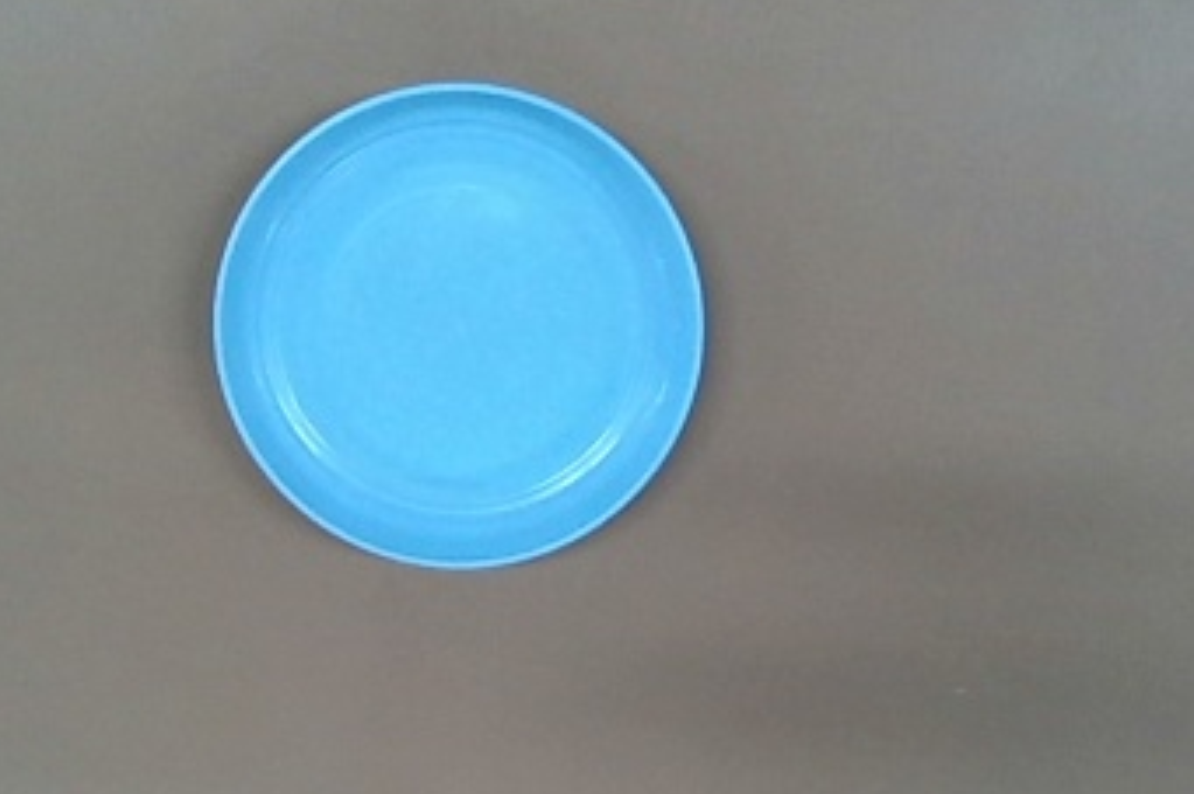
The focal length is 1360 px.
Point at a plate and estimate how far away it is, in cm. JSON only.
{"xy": [456, 302], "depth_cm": 56.8}
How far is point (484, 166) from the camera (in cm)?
55.2
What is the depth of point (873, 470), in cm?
60.0
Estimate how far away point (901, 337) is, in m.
0.583
